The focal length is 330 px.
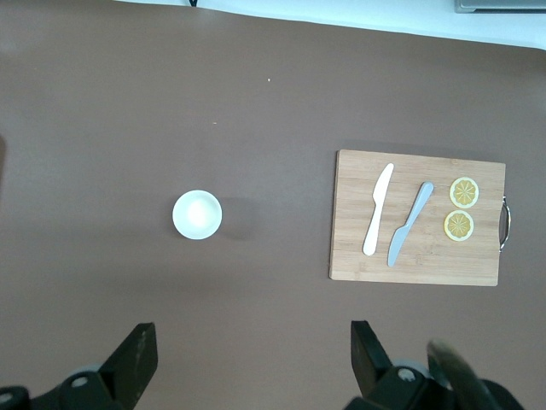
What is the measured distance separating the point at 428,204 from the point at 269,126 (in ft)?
1.091

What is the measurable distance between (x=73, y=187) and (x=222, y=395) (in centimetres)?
45.7

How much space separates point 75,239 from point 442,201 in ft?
2.204

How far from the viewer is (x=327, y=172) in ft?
2.008

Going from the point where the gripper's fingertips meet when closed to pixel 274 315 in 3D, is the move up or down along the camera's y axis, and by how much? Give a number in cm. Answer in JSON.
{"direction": "down", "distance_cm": 14.0}

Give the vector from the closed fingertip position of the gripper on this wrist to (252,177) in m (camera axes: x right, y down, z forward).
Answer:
(-0.031, -0.113, 0.437)

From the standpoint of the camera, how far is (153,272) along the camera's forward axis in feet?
1.922

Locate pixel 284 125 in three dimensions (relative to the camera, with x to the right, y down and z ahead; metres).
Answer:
(0.017, -0.149, 0.605)

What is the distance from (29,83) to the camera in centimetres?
56.7

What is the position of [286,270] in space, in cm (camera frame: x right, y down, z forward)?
(2.0, 11.7, 60.6)

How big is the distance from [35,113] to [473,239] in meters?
0.830

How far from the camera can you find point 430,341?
2.027 ft

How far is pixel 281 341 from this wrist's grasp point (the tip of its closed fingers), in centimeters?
48.0

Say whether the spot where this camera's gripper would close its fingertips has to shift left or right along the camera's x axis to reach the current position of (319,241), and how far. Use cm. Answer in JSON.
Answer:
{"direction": "right", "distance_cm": 9.3}

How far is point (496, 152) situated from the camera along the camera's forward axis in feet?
2.102

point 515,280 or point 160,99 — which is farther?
point 515,280

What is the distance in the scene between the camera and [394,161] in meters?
0.614

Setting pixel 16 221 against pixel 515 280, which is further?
pixel 515 280

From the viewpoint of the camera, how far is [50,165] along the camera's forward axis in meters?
0.570

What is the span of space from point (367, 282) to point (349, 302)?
0.167 feet

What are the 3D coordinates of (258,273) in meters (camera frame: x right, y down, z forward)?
(-0.031, 0.123, 0.602)

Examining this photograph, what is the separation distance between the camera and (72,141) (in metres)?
0.573

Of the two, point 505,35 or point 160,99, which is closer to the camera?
point 160,99

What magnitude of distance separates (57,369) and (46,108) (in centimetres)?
45.4

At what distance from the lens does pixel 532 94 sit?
648 millimetres
